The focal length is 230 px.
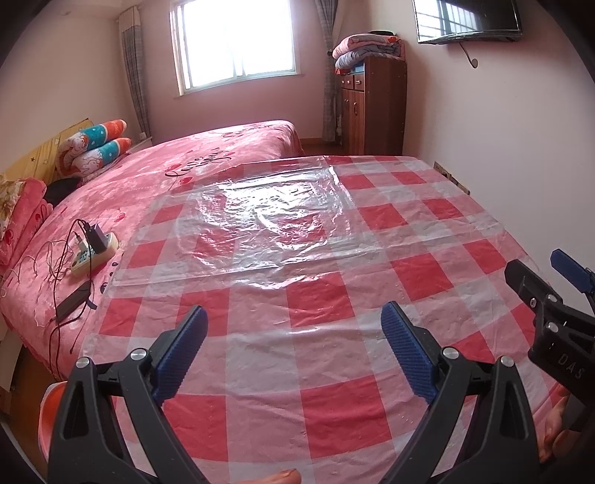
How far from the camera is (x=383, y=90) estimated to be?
116.8cm

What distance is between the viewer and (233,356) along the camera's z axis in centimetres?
16.6

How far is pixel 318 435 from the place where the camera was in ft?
0.370

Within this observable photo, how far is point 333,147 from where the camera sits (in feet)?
7.441

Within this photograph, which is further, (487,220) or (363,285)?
(487,220)

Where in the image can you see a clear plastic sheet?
(260, 223)

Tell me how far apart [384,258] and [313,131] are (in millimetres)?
2509

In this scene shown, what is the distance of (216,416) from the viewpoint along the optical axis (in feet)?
0.413

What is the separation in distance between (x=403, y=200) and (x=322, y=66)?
240.6cm

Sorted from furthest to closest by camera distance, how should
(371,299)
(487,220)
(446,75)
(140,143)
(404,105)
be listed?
(140,143)
(404,105)
(446,75)
(487,220)
(371,299)

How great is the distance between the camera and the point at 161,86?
1931 mm

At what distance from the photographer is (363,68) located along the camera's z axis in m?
1.124

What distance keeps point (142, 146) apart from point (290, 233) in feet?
8.600

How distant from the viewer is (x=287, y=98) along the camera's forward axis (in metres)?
2.143

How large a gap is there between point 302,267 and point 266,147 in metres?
0.813

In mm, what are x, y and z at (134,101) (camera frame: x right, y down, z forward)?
(-1965, -1754, 1881)

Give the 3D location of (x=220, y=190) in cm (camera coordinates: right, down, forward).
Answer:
(-13.7, -9.8, 40.4)

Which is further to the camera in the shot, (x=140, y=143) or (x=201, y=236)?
(x=140, y=143)
